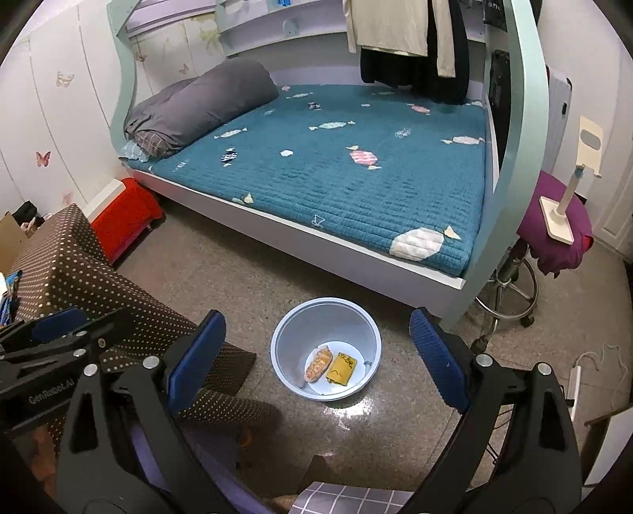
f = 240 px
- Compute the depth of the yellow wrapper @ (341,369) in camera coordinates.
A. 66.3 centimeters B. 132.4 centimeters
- A. 66.3 centimeters
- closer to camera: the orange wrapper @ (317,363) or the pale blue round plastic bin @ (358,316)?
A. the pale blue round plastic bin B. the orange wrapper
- A. the pale blue round plastic bin
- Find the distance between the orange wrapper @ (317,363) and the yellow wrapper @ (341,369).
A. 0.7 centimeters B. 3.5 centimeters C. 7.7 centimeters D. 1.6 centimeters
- C. 7.7 centimeters
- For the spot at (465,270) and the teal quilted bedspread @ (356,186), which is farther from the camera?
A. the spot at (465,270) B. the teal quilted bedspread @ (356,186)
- B. the teal quilted bedspread @ (356,186)
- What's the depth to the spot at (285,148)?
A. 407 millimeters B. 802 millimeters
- B. 802 millimeters
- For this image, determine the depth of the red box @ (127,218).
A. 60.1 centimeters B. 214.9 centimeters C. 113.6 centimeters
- C. 113.6 centimeters
